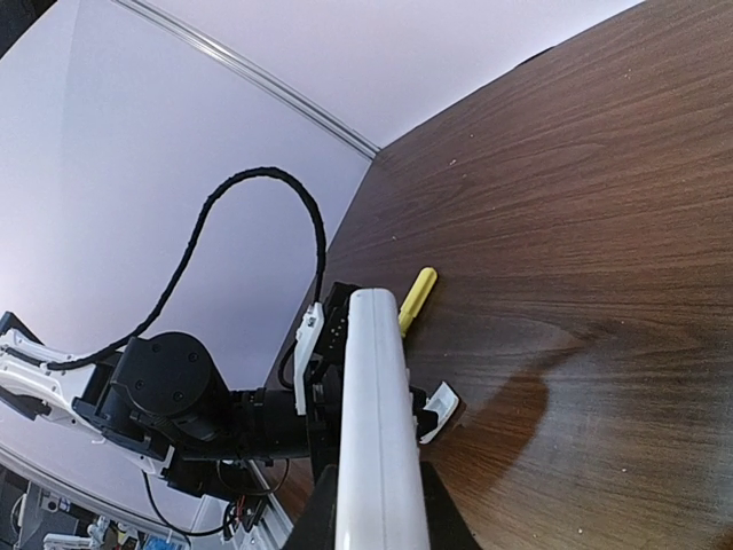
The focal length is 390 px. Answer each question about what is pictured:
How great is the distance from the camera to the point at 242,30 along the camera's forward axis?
0.710 meters

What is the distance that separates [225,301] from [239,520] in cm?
42.8

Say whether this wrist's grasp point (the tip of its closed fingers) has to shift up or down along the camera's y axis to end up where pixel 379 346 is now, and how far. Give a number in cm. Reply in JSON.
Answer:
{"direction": "up", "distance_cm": 3.5}

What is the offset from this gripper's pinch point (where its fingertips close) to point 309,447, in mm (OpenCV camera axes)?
(-43, 61, 146)

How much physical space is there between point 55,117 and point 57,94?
0.060 m

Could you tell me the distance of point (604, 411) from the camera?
0.638ft

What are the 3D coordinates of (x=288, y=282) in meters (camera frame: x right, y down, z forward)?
(-0.180, 0.021, 0.823)

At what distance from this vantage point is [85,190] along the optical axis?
635mm

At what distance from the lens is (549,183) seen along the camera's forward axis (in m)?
0.339

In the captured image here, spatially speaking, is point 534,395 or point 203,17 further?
point 203,17

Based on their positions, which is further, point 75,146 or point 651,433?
point 75,146

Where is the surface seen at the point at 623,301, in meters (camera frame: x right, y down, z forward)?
(0.166, 0.019, 0.220)

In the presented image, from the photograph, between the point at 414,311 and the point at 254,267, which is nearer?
the point at 414,311

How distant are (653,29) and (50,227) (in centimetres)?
101.6

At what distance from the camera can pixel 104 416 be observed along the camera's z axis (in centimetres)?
24.1

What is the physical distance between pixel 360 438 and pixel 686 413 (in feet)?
0.623

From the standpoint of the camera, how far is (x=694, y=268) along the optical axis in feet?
0.597

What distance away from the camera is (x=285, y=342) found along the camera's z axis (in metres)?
0.787

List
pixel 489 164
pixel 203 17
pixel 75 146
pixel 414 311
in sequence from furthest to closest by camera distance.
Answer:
1. pixel 203 17
2. pixel 75 146
3. pixel 489 164
4. pixel 414 311

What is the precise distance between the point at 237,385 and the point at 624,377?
720mm

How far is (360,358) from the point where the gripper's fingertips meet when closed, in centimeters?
3.4

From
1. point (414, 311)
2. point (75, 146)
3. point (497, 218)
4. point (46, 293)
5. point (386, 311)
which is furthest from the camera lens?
point (75, 146)

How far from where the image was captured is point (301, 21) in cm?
63.9

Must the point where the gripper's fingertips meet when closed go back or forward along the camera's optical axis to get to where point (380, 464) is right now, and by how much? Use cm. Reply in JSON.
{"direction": "back", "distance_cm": 2.4}

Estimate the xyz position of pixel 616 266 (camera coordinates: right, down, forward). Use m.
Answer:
(0.172, -0.005, 0.237)

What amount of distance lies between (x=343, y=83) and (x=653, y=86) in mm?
647

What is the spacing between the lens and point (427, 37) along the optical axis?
577mm
